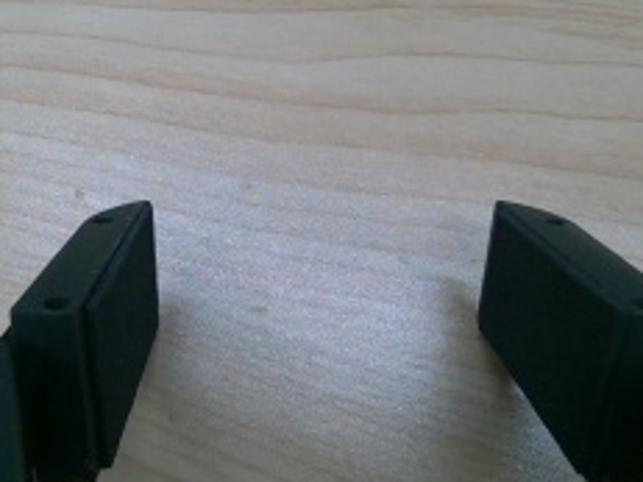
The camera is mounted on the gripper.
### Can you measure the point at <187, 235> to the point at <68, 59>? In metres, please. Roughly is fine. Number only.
0.05

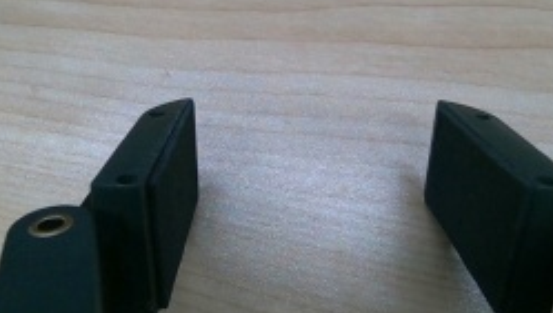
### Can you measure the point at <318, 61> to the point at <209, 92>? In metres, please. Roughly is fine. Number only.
0.03

